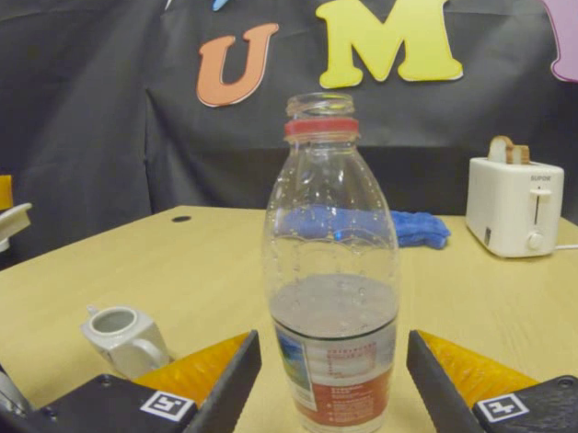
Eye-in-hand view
Can you tell how far the table at (576, 319) is from the camera? Reply in plain English.
Close to 18.2 centimetres.
Can you see whether point (323, 229) or point (147, 201) is farther from the camera? Reply in plain English.
Point (147, 201) lies farther out.
Work out how far point (195, 205) is from the camera's viewpoint. Reply in plain English.
Estimated at 103.0 centimetres.
Tell which is farther away: point (511, 342) or point (109, 286). Reply in plain English.
point (109, 286)
